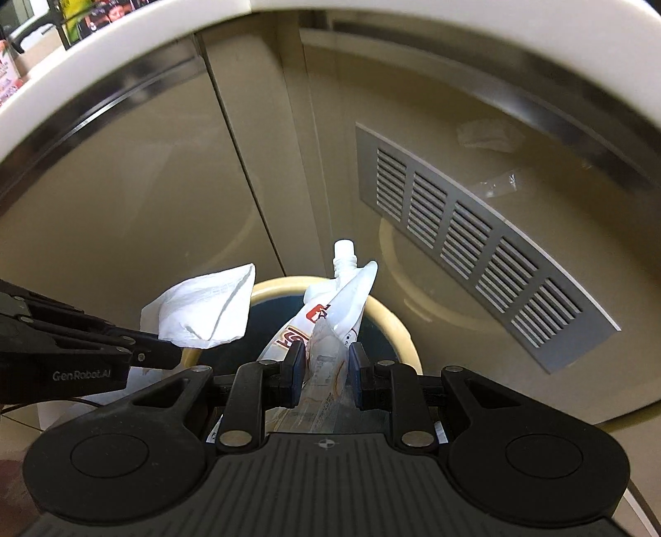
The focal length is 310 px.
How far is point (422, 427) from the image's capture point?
62 millimetres

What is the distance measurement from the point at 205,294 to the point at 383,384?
0.149 metres

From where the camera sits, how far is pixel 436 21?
0.302 ft

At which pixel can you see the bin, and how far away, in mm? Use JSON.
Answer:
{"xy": [396, 326], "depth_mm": 345}

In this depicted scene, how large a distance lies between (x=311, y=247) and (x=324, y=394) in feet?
1.133

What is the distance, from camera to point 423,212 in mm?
219

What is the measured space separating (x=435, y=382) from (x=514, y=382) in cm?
20.5

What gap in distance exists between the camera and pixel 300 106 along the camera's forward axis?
0.271 meters

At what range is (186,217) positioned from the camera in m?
0.300

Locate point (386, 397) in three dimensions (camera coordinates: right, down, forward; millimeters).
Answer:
(19, 39, 93)

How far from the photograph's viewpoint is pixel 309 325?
0.167 metres

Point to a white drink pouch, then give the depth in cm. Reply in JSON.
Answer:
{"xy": [334, 313], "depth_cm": 16.4}

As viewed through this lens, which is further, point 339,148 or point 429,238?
point 339,148

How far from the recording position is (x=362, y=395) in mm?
94

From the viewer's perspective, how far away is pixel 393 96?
0.170 meters

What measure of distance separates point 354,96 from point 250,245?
239 millimetres

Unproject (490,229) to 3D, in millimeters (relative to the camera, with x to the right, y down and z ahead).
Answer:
(99, -29, 170)

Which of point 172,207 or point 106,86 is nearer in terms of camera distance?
point 106,86

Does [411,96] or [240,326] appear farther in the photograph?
[240,326]
